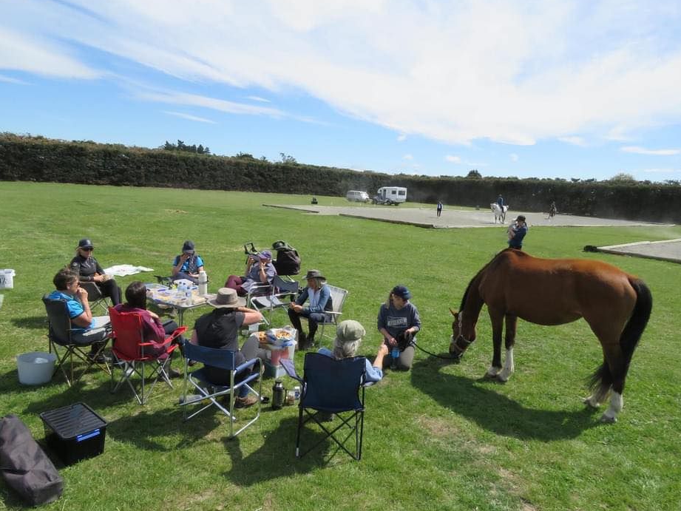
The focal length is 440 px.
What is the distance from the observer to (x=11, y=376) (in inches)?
211

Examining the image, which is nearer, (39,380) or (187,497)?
(187,497)

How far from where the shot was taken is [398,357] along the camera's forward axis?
6.14 m

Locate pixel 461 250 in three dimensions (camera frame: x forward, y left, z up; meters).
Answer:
(17.42, -4.80, 0.20)

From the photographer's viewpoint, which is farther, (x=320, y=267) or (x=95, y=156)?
(x=95, y=156)

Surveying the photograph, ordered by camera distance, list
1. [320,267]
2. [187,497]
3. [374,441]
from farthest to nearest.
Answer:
[320,267], [374,441], [187,497]

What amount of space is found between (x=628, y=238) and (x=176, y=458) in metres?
29.1

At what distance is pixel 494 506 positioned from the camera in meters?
3.67

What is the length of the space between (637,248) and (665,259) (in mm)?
2715

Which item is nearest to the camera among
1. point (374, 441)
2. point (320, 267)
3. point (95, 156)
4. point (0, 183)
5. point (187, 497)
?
point (187, 497)

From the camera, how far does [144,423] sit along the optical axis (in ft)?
15.0

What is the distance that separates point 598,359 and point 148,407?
6688 mm

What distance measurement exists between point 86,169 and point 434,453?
1826 inches

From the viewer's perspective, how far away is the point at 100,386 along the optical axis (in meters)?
5.28

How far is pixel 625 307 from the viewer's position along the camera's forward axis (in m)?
5.12

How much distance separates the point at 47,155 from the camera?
39.4 meters

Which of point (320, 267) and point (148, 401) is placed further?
point (320, 267)

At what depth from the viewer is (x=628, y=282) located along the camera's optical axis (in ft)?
17.0

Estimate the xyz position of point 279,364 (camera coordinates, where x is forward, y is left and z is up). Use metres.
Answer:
(5.71, 0.80, -1.42)

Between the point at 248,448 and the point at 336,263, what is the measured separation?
353 inches

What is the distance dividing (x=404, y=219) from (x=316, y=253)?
49.1ft

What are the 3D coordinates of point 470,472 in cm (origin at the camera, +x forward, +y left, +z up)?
(410, -122, -204)

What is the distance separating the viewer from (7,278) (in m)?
8.63
